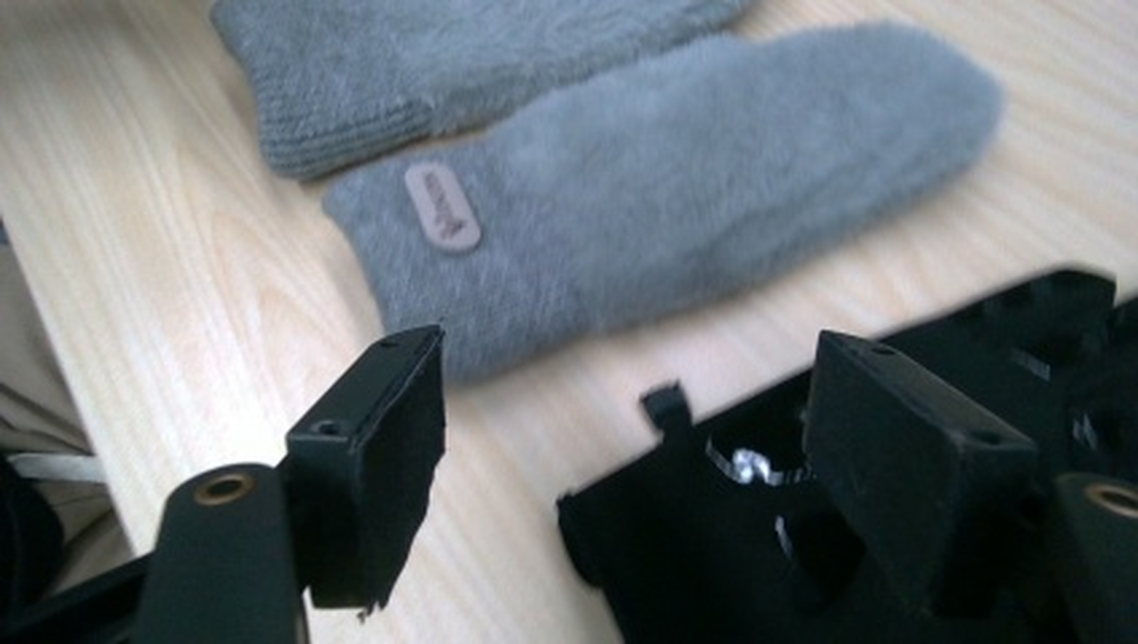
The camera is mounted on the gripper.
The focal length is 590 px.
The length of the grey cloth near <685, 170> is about 0.213 meters.
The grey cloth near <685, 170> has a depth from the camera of 0.187 meters.
